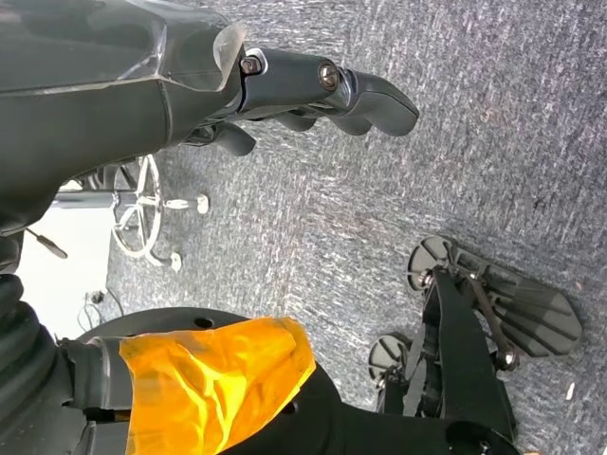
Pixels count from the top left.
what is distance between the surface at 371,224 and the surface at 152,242 approximately 62.3 cm
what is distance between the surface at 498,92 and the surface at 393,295 approximately 29.7 cm
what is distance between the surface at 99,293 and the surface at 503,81 approximately 124.3 cm
